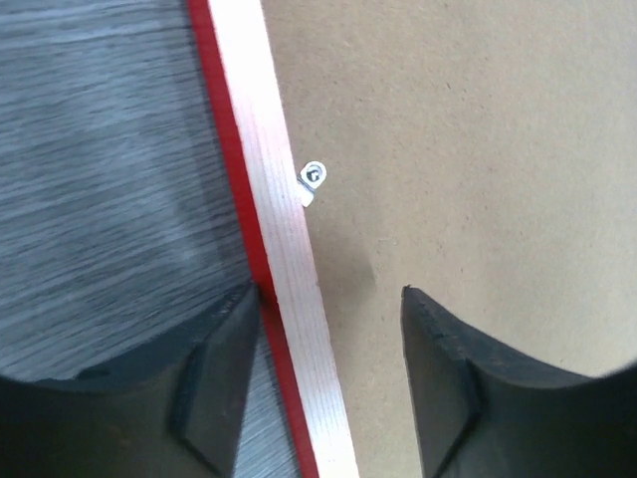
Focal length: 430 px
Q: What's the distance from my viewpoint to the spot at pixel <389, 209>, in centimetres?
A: 16.8 centimetres
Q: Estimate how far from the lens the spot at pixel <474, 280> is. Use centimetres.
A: 19.5 centimetres
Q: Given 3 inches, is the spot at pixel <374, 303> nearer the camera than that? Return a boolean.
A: false
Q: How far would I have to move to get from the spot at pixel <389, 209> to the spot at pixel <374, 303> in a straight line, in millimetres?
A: 37 millimetres
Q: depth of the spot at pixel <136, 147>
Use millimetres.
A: 128 millimetres
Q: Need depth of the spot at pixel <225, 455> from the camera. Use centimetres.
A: 10.7 centimetres
